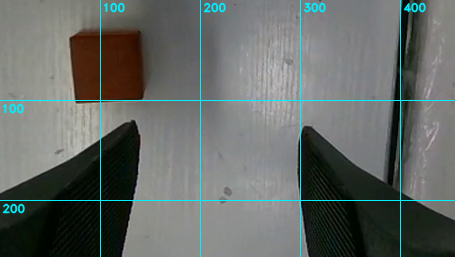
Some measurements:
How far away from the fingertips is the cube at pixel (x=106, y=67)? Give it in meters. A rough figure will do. Roughly 0.08 m
